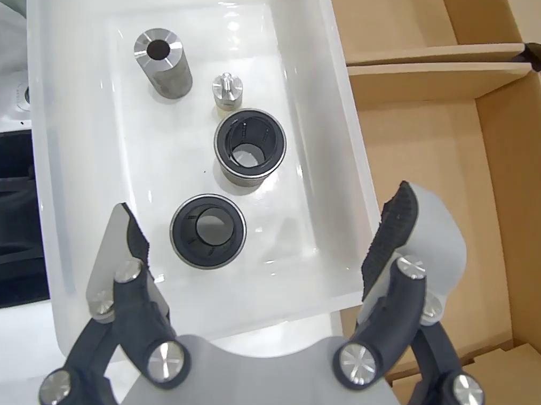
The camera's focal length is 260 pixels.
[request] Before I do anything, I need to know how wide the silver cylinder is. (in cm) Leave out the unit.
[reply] 3.5
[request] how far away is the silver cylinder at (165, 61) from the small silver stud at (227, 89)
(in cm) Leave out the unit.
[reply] 5.3
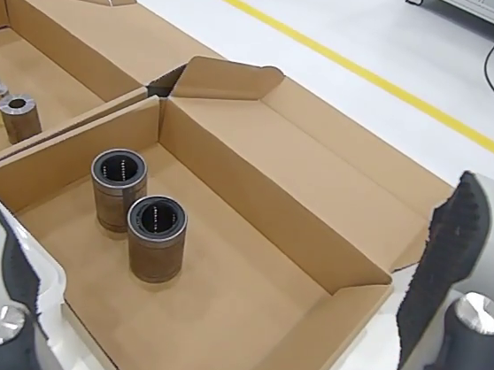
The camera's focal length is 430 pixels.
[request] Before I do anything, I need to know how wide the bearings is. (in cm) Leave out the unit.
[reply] 4.8
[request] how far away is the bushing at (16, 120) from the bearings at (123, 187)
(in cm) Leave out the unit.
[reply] 17.3
